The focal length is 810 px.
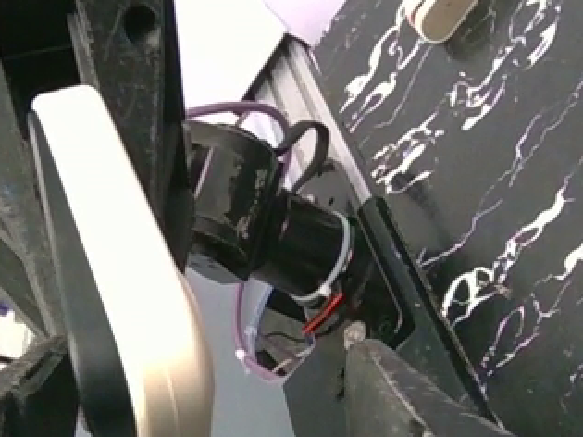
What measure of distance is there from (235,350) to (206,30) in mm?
321

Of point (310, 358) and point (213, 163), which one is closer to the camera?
point (213, 163)

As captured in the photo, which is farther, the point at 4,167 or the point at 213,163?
the point at 213,163

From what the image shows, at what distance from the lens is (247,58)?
0.80m

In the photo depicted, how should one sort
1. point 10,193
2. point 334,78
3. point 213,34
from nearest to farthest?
point 10,193, point 334,78, point 213,34

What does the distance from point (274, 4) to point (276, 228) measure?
33.7cm

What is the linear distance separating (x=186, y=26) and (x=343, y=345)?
0.39 metres

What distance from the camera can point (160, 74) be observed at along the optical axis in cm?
17.7

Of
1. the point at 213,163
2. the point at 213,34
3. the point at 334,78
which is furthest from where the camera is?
the point at 213,34

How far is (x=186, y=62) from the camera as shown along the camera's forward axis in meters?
0.79

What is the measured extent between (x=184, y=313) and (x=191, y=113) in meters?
0.63

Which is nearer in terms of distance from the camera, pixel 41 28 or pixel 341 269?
pixel 41 28

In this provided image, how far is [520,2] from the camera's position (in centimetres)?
50.4

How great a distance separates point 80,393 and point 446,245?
14.03 inches

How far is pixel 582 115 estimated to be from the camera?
418 mm

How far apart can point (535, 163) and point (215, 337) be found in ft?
1.07

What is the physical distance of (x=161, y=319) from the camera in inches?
4.42

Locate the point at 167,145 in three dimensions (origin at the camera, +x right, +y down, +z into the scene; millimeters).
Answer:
(-31, -18, 202)

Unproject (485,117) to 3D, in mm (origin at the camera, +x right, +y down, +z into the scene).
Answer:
(114, -59, 486)

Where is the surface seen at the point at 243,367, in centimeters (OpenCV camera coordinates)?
(-3.7, 11.3, 60.2)

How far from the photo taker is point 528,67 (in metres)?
0.47

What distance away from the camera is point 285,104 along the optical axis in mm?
745

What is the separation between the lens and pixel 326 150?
0.58 metres
